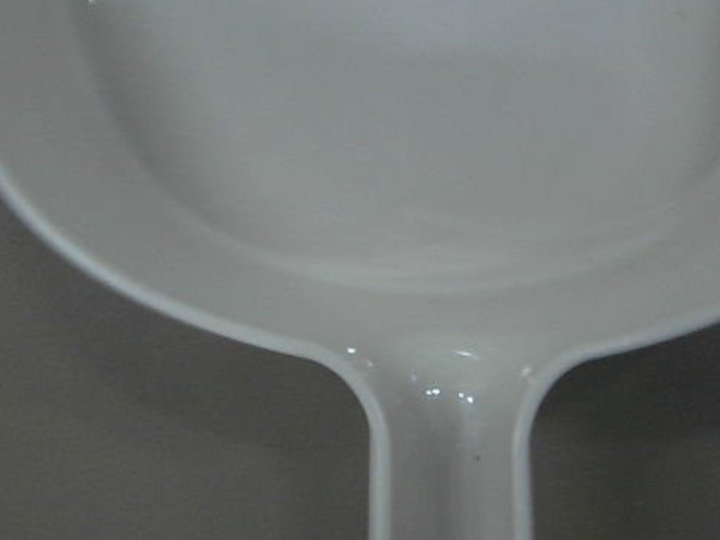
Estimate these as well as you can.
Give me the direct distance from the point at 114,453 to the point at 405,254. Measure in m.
0.100
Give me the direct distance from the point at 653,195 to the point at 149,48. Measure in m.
0.142
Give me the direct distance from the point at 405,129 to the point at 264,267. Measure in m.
0.053
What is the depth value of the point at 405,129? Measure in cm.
18.8
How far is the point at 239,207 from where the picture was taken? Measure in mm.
189
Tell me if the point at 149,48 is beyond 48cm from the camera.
No.
